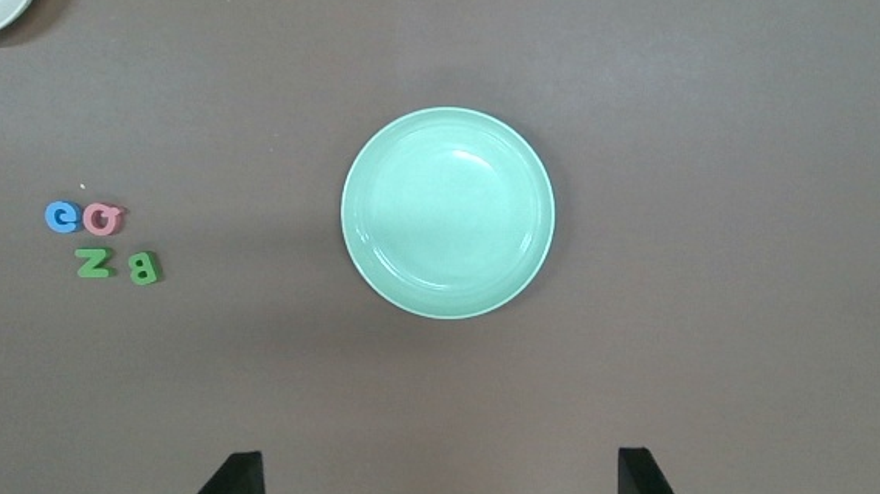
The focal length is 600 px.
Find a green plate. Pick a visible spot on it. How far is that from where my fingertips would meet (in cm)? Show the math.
Where the fingertips would meet: at (441, 460), depth ~ 16.4 cm
Green plate: at (448, 212), depth ~ 57.5 cm
Forward = object depth - fingertip depth = 57.5 - 16.4 = 41.1 cm
Right of the fingertips ~ -2.0 cm
Down from the fingertips ~ -8.8 cm
Distance = sqrt(forward**2 + right**2 + down**2) = sqrt(41.1**2 + (-2.0)**2 + (-8.8)**2) = 42.1 cm
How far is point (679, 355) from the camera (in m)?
0.598
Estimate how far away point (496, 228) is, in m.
0.576
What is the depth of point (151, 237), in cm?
59.4
